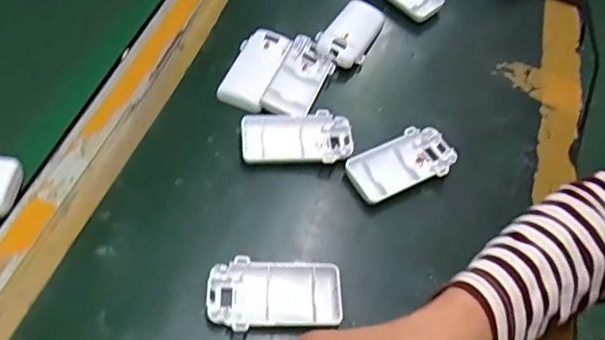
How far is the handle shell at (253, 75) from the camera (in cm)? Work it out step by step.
Opposite edges: (270, 30), (235, 107)
Actual span ≈ 8.0 cm
Apparent span = √((270 - 235)² + (107 - 30)²) = 85 px
Focal length ≈ 530 px
Distance from the camera = focal length × actual span / apparent span = 530 × 8.0 / 85 = 49.9 cm
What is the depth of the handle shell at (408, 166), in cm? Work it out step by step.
Opposite edges: (354, 188), (446, 142)
Actual span ≈ 8.9 cm
Apparent span = √((446 - 354)² + (188 - 142)²) = 103 px
Distance from the camera = focal length × actual span / apparent span = 530 × 8.9 / 103 = 45.8 cm
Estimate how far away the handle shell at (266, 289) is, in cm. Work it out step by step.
Opposite edges: (205, 298), (341, 290)
Actual span ≈ 9.8 cm
Apparent span = √((341 - 205)² + (298 - 290)²) = 136 px
Distance from the camera = focal length × actual span / apparent span = 530 × 9.8 / 136 = 38.2 cm
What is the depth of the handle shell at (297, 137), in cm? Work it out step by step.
Opposite edges: (240, 137), (352, 136)
Actual span ≈ 9.7 cm
Apparent span = √((352 - 240)² + (137 - 136)²) = 112 px
Distance from the camera = focal length × actual span / apparent span = 530 × 9.7 / 112 = 45.9 cm
